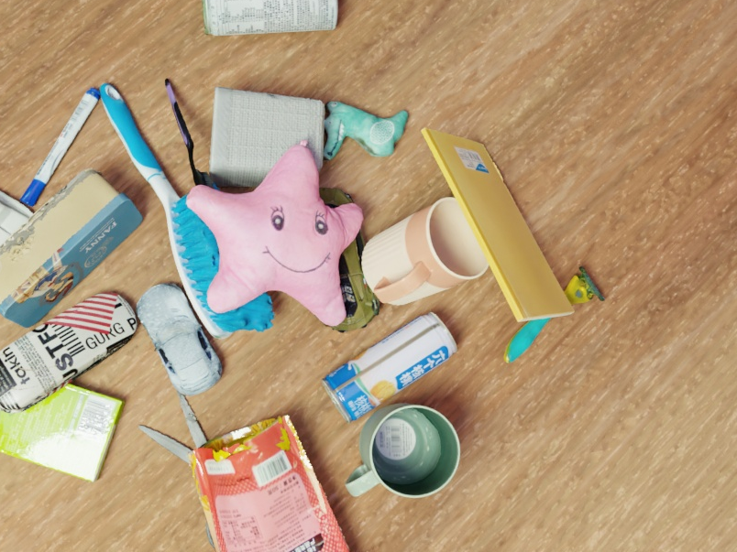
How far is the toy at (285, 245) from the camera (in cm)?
80.9
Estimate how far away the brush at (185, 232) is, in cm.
87.3
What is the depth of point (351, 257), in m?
0.862
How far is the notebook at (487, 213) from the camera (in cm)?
83.5
